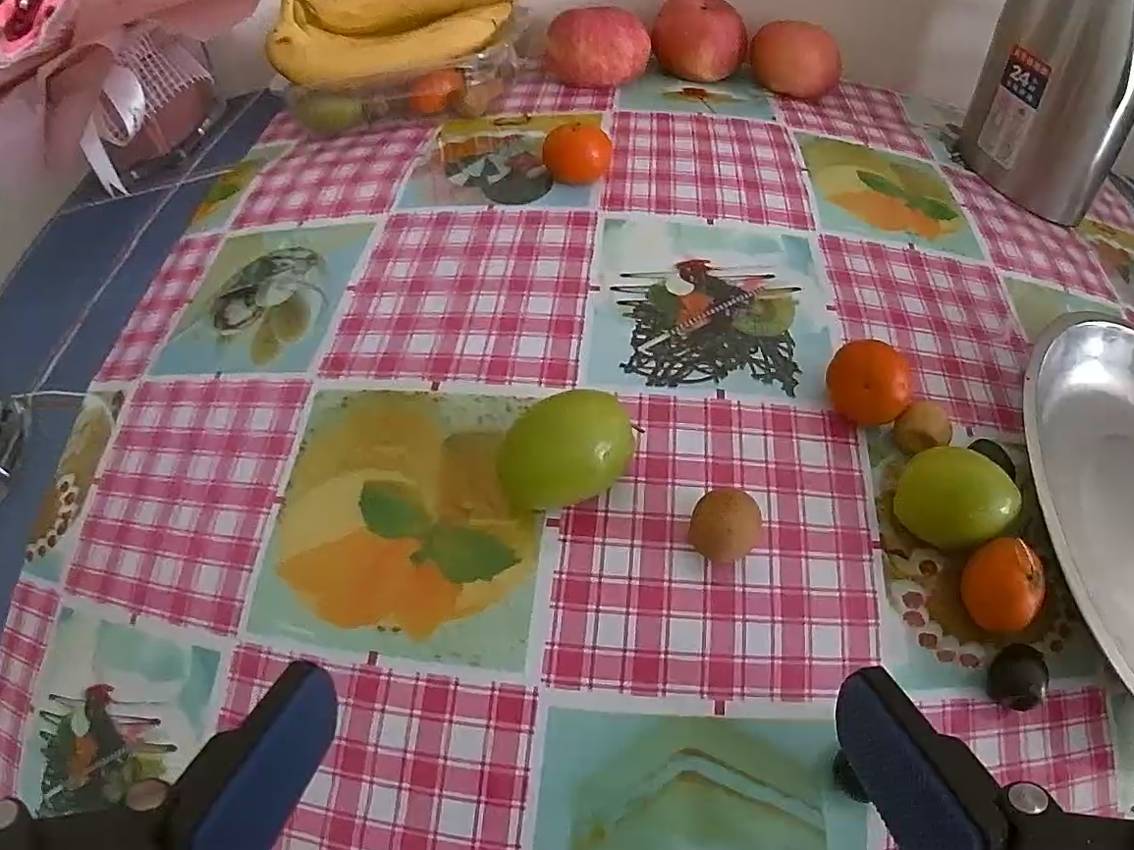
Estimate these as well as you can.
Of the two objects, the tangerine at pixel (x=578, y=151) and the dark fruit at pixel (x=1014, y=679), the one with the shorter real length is the dark fruit.
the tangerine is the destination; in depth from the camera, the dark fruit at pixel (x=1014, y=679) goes farther
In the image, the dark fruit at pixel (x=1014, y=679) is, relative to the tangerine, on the right.
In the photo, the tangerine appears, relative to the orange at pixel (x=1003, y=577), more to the left.
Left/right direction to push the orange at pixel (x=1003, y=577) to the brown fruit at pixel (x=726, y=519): left.
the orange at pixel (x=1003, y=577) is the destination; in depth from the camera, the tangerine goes closer
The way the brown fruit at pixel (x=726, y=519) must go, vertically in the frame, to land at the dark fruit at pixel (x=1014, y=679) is down.
